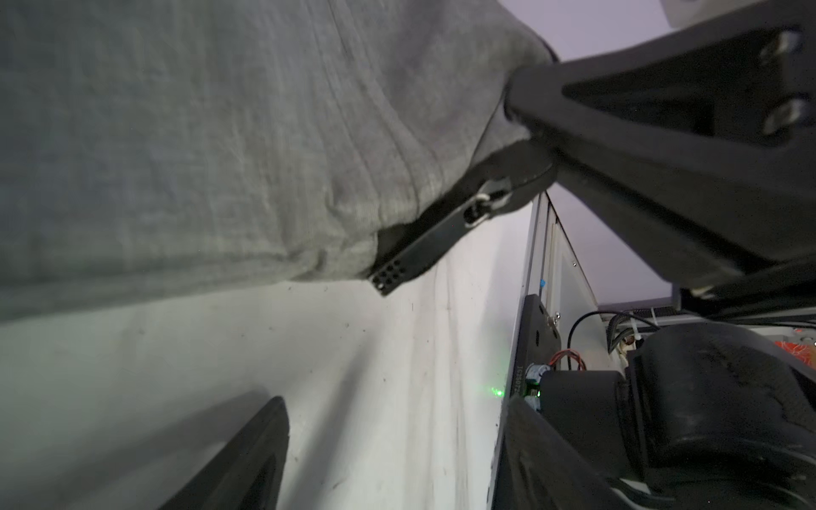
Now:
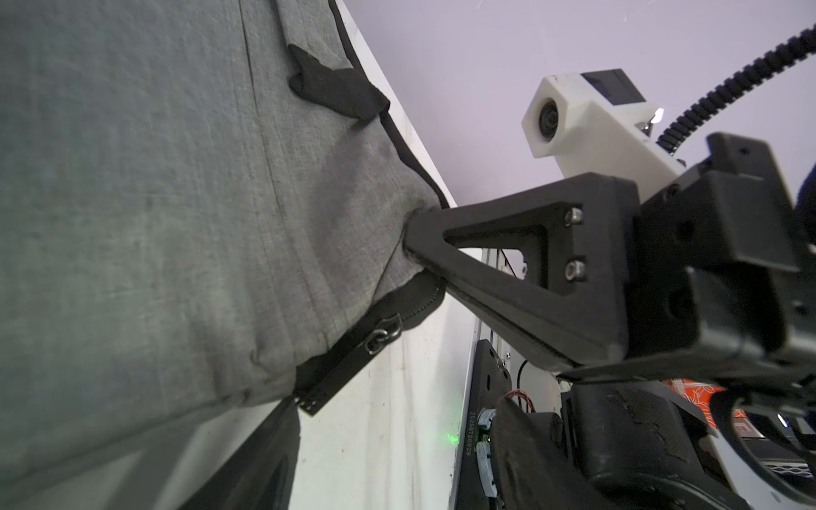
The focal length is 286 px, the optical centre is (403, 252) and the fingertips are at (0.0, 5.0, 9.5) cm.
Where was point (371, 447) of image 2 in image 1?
[414, 382]
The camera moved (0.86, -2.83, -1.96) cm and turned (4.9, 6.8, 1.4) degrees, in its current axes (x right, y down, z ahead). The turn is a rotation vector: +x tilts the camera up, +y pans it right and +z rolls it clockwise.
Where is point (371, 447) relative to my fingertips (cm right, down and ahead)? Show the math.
Match in image 1: (414, 382)
Lens distortion: small, but non-square pixels can throw off triangulation
Depth by eye ≈ 16.5 cm
Right of the camera ≈ -1.8 cm
Down from the camera ≈ 10.6 cm
Offset = (right, down, depth) − fingertips = (-1.8, 10.6, 16.5) − (0.0, 5.0, 9.5) = (-1.8, 5.6, 7.0) cm
Between the fingers? no
